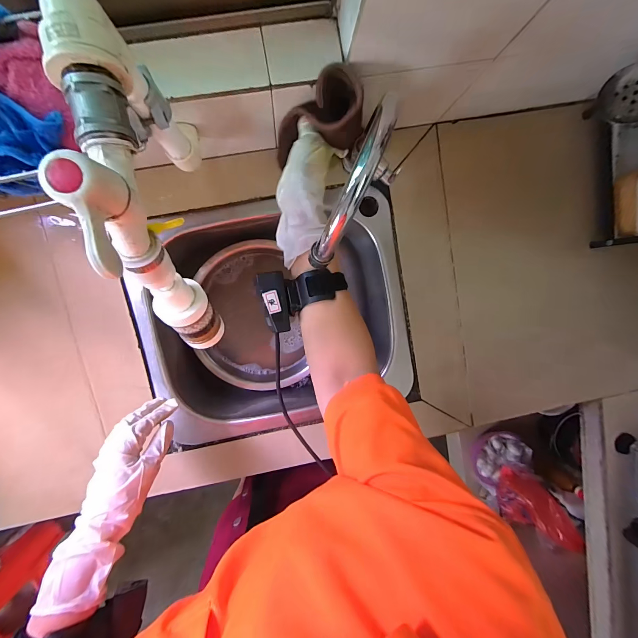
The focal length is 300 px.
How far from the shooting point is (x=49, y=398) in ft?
1.65

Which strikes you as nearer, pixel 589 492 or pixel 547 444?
pixel 589 492

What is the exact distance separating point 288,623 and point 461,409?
438mm

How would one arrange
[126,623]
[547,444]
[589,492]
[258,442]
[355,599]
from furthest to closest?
[547,444]
[589,492]
[258,442]
[126,623]
[355,599]

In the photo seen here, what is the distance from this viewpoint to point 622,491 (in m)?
0.55

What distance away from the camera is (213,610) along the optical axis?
224mm

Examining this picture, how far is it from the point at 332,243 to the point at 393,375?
1.056 feet

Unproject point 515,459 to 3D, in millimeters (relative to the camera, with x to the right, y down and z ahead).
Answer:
(678, 485, 1051)

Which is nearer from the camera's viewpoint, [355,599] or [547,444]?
[355,599]

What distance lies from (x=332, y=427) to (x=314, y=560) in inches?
4.32

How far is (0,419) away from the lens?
0.47 meters

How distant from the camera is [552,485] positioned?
1058 millimetres

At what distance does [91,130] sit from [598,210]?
67.1 centimetres

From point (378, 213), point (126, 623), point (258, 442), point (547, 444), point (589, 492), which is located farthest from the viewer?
point (547, 444)

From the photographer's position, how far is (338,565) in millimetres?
202

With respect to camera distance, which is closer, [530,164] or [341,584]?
[341,584]

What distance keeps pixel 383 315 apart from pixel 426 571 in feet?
1.27

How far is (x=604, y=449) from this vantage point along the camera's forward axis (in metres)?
0.56

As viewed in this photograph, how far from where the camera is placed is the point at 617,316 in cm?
63.6

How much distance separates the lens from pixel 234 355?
2.052 feet

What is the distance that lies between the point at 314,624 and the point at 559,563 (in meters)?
1.39

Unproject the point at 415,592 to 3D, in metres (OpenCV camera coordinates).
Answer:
(0.056, 0.161, 0.178)

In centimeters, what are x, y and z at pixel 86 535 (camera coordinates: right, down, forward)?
(-22.8, 21.2, 29.8)
